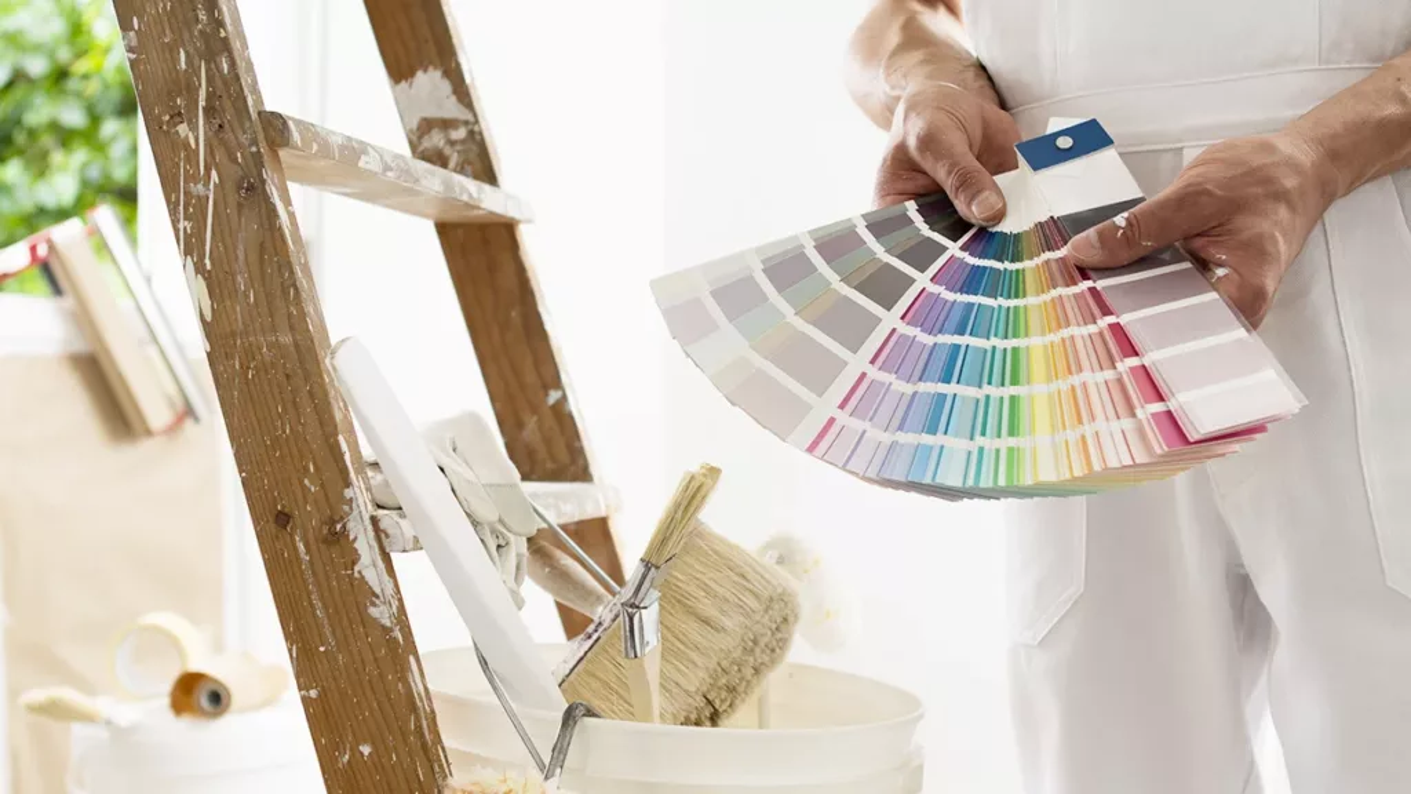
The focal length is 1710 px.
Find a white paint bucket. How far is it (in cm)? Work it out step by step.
Pixel: (197, 753)
Opposite edges: (70, 758), (313, 753)
Apparent size = √((313 − 70)² + (758 − 753)²) = 243 px
Actual size ≈ 21.6 cm
Distance from the camera = focal length × actual size ÷ apparent size = 1710 × 21.6 ÷ 243 = 152.0 cm
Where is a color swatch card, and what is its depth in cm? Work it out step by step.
Pixel: (985, 342)
Opposite edges: (663, 314), (1290, 382)
Apparent size = √((1290 − 663)² + (382 − 314)²) = 631 px
Actual size ≈ 38.0 cm
Distance from the camera = focal length × actual size ÷ apparent size = 1710 × 38.0 ÷ 631 = 103.0 cm
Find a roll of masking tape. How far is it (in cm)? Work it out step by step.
Pixel: (157, 655)
Opposite edges: (117, 681), (194, 627)
Apparent size = √((194 − 117)² + (681 − 627)²) = 94 px
Actual size ≈ 8.8 cm
Distance from the camera = focal length × actual size ÷ apparent size = 1710 × 8.8 ÷ 94 = 160.1 cm
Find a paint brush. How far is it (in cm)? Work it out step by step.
Pixel: (638, 616)
Opposite edges: (601, 713), (703, 466)
Apparent size = √((703 − 601)² + (713 − 466)²) = 267 px
Actual size ≈ 17.0 cm
Distance from the camera = focal length × actual size ÷ apparent size = 1710 × 17.0 ÷ 267 = 108.9 cm
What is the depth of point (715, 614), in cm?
111.7
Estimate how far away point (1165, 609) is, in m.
1.20
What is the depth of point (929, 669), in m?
1.90
